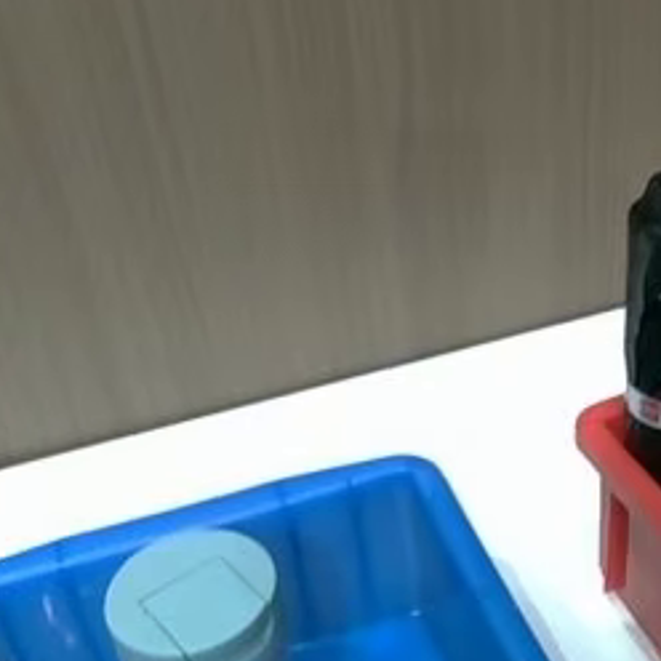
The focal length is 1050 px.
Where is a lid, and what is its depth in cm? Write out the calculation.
Pixel: (190, 603)
Opposite edges: (105, 615), (275, 615)
Apparent span = 275 − 105 = 170 px
True span ≈ 4.7 cm
Distance from the camera = focal length × true span / apparent span = 1050 × 4.7 / 170 = 29.0 cm
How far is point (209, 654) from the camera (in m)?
0.275
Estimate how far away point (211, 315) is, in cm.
48.3
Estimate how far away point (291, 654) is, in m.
0.370
